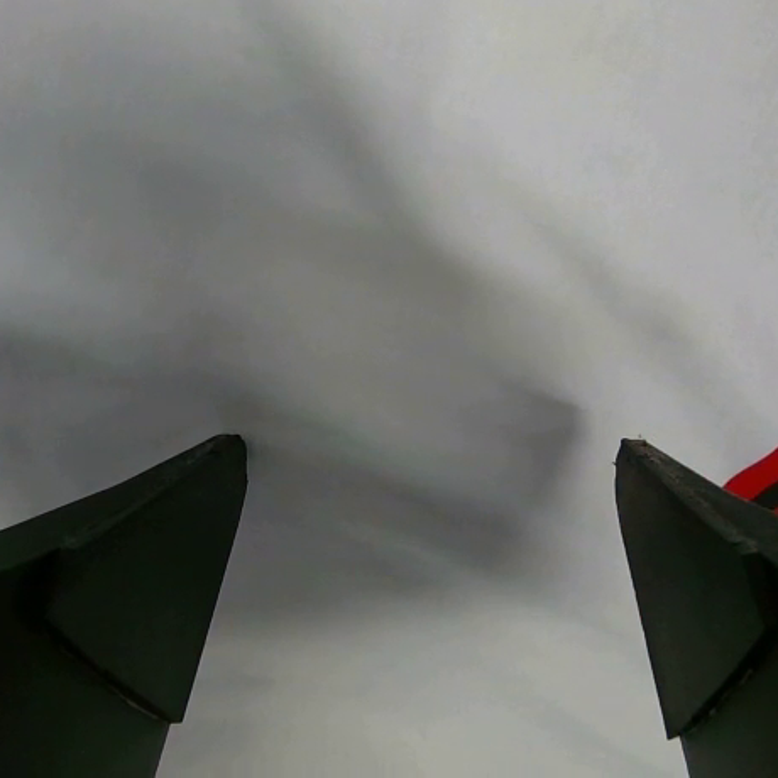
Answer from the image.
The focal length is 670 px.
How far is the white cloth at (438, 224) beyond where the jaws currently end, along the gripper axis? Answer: It's 3.2 cm.
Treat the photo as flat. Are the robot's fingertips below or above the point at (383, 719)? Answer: In the photo, the robot's fingertips are above the point at (383, 719).
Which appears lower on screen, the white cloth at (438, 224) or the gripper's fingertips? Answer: In the 2D image, the gripper's fingertips appear lower than the white cloth at (438, 224).
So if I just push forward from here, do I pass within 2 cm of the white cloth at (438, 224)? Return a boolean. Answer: false
